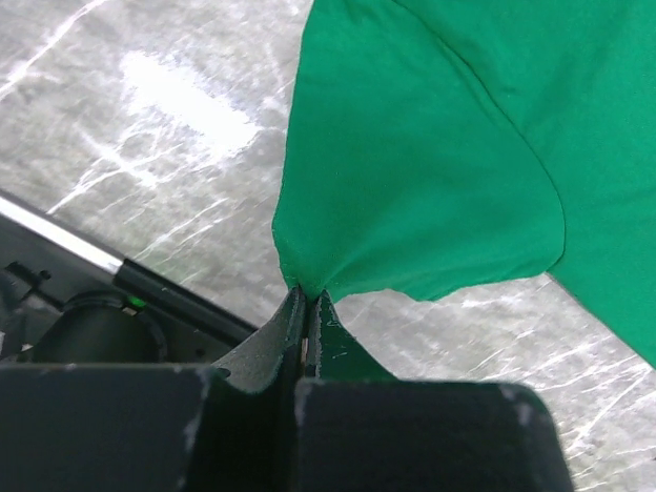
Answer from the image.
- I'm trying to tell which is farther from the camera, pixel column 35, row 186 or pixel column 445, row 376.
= pixel column 445, row 376
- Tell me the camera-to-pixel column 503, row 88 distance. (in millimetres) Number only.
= 218
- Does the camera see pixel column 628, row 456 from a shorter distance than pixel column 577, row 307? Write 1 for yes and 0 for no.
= 0
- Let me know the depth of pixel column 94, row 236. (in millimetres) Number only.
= 239
